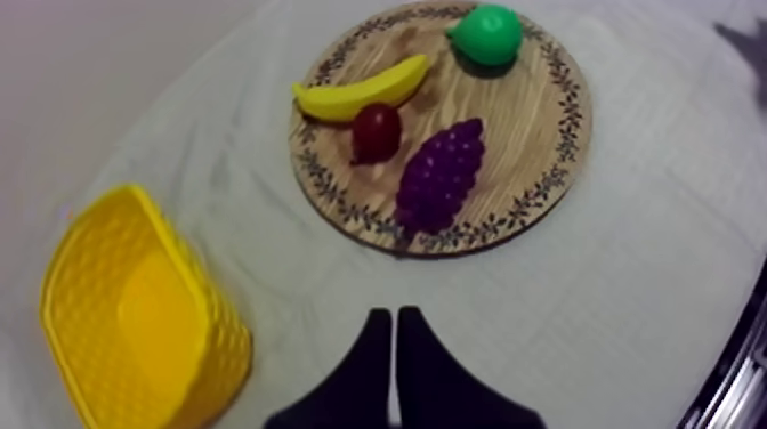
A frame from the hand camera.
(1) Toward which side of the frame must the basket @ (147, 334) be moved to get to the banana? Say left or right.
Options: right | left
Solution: right
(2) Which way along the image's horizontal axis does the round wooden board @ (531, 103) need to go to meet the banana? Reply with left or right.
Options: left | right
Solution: left
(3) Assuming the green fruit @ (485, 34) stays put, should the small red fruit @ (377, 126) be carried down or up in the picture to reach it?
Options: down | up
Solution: up
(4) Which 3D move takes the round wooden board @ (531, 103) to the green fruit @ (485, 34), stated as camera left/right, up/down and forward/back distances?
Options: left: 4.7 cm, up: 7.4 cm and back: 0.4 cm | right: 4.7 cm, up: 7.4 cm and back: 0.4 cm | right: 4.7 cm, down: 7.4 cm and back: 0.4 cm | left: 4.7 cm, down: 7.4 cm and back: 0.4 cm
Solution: left: 4.7 cm, up: 7.4 cm and back: 0.4 cm
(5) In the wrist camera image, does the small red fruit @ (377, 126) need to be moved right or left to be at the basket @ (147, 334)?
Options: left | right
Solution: left
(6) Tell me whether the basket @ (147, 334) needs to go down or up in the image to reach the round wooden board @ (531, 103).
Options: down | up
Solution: up
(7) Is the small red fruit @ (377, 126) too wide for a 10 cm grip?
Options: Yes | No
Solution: No
